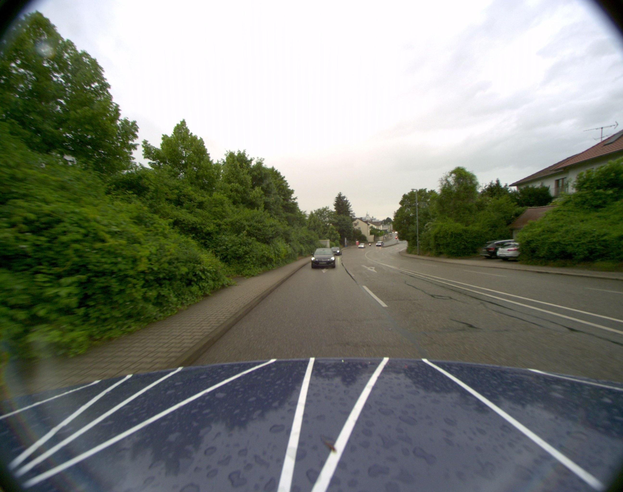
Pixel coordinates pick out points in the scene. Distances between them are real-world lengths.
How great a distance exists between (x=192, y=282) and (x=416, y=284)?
342 inches

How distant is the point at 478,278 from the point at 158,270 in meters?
13.1

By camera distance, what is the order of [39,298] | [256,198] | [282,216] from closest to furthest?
[39,298] < [256,198] < [282,216]

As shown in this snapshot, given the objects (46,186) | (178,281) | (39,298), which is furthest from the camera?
(178,281)

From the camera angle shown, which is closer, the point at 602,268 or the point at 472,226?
the point at 602,268

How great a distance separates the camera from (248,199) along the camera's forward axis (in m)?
22.8

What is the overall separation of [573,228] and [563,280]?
4.37 metres

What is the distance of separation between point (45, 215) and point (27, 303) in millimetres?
1570

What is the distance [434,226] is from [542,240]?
13.4m

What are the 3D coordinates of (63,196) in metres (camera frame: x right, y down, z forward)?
(-4.66, -0.96, 4.09)

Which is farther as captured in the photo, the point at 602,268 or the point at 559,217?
the point at 559,217

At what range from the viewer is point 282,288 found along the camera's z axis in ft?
30.0

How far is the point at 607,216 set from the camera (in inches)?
476

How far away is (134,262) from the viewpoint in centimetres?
396

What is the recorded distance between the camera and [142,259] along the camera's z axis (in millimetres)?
4157

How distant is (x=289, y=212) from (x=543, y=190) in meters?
34.2

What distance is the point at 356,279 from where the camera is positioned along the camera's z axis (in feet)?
37.8

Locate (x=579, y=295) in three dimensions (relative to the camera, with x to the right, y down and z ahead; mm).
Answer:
(8443, 1484, 6926)

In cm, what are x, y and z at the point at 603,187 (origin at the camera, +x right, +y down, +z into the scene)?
(1694, -357, 1275)

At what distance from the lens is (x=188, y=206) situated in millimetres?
12485

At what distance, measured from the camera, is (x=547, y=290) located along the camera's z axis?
25.6 feet

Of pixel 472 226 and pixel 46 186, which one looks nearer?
pixel 46 186

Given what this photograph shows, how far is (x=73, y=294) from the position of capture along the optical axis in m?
3.37
